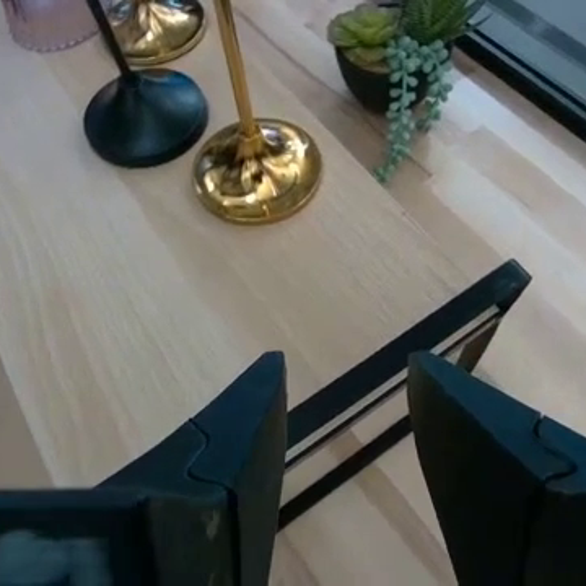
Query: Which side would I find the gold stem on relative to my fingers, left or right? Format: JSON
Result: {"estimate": "left"}
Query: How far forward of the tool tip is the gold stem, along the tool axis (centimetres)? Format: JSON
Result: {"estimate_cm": 13.4}
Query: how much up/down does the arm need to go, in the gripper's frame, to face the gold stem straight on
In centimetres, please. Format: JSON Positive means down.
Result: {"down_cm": -6.9}
